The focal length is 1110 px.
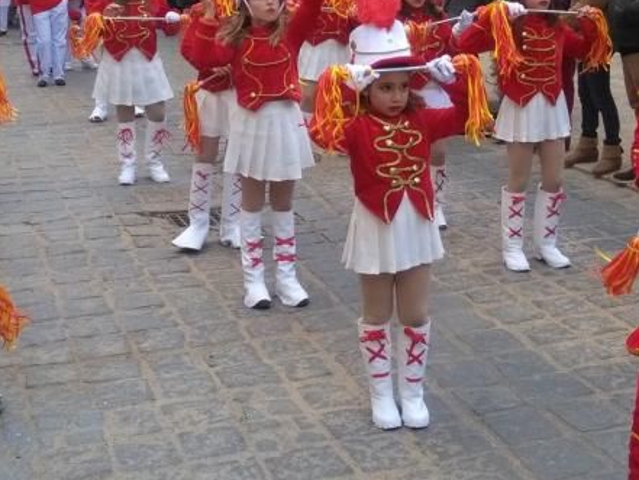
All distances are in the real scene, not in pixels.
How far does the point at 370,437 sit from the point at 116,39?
4936 mm

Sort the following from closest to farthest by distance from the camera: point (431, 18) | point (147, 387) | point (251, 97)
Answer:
point (147, 387) → point (251, 97) → point (431, 18)

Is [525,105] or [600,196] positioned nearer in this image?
[525,105]

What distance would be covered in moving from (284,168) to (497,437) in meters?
2.16

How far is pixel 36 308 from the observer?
610 cm

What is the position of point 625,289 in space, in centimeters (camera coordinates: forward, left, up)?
(401, -111, -18)

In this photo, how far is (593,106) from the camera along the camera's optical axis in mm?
8791

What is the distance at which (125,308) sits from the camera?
6.05 m

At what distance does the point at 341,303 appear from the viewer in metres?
6.04

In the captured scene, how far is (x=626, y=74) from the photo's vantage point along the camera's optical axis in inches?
299

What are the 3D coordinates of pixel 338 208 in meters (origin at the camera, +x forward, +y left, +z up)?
(8.04, -0.14, 0.23)

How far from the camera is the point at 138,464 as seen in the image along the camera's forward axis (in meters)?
4.30

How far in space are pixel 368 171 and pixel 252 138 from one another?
5.62 feet

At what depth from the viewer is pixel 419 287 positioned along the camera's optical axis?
454 cm

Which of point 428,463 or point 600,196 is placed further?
point 600,196

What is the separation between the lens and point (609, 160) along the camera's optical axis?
861 centimetres

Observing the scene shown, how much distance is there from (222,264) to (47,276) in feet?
3.35

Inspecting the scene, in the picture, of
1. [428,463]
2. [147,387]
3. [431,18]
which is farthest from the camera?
[431,18]

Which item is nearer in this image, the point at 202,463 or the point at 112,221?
the point at 202,463

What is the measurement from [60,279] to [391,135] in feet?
9.50

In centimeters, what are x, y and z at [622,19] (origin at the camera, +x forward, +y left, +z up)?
(725, -202, 147)

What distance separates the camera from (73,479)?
4208 mm

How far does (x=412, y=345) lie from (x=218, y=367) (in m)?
1.09
